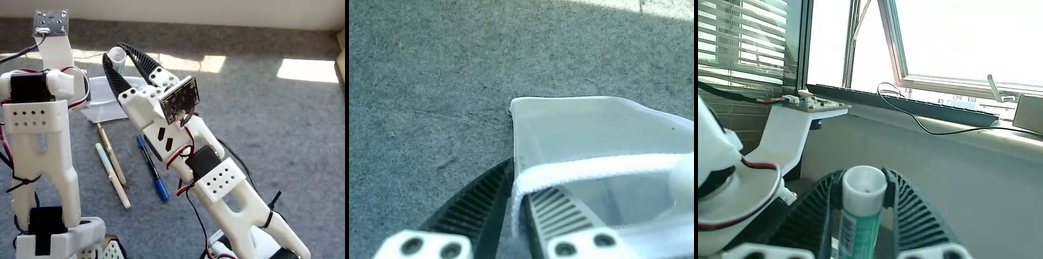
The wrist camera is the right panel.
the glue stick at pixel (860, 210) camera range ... 11 centimeters
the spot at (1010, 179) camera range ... 41 centimeters
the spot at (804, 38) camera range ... 70 centimeters
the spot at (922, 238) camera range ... 8 centimeters
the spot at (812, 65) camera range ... 75 centimeters
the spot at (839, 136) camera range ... 64 centimeters
